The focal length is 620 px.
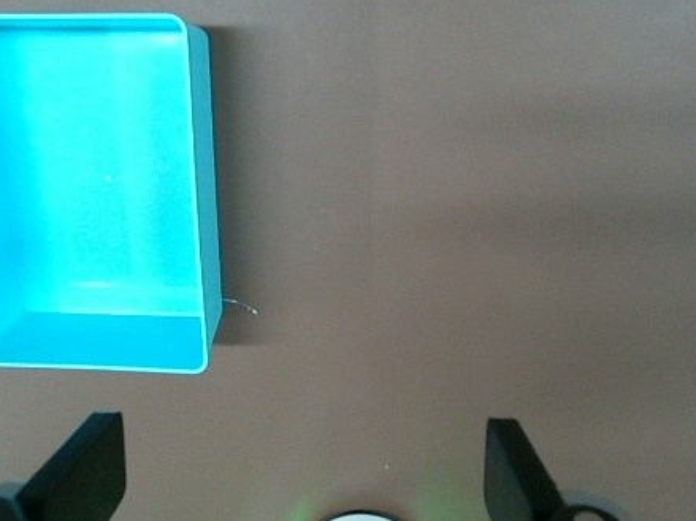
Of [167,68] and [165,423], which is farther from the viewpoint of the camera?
[165,423]

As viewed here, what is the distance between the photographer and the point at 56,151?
2.030ft

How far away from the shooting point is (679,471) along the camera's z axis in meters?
0.720

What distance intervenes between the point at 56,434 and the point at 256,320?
0.290 m

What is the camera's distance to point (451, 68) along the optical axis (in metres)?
0.576

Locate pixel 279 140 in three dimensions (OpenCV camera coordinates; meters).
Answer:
(-0.068, -0.120, 0.606)

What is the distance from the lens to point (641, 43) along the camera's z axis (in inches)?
22.13

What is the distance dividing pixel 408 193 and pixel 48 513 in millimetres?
529

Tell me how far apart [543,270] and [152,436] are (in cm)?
48.3

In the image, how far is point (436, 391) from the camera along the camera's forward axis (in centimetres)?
69.7

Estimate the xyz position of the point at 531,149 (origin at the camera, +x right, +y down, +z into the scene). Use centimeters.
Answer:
(18.1, -11.0, 60.0)

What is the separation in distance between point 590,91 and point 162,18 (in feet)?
1.297

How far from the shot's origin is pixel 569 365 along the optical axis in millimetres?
679

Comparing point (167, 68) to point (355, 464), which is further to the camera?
point (355, 464)

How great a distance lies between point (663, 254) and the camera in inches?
24.87

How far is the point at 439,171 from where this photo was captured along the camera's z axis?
611mm

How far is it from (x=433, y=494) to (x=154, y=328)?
0.379 m

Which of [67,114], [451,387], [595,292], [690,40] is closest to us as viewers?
[690,40]

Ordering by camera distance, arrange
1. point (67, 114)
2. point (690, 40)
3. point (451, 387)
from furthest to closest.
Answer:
point (451, 387)
point (67, 114)
point (690, 40)

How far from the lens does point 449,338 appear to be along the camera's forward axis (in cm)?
67.3

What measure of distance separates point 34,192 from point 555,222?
54.1 centimetres

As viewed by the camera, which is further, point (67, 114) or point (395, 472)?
point (395, 472)

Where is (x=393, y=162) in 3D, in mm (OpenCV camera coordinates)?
(46, -99, 609)
